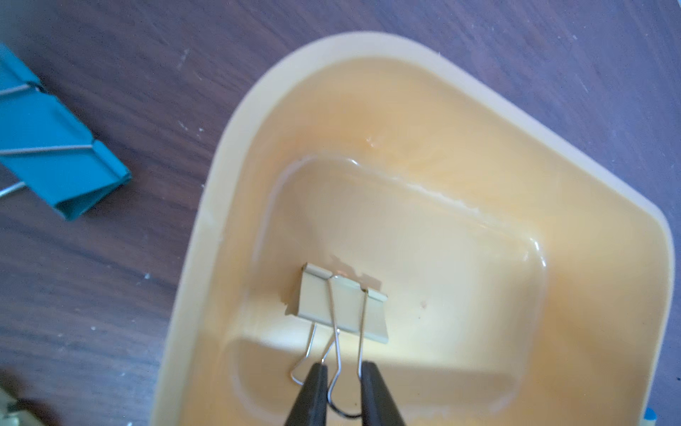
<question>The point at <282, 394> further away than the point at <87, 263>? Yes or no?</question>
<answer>Yes.</answer>
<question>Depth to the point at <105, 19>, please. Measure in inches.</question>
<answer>3.7 inches.</answer>
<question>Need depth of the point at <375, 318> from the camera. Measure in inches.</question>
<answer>5.0 inches.</answer>
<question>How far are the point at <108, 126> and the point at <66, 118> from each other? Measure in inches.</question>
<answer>0.4 inches.</answer>
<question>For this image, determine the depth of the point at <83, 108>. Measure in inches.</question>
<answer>3.6 inches.</answer>
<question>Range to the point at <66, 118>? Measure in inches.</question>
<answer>3.4 inches.</answer>
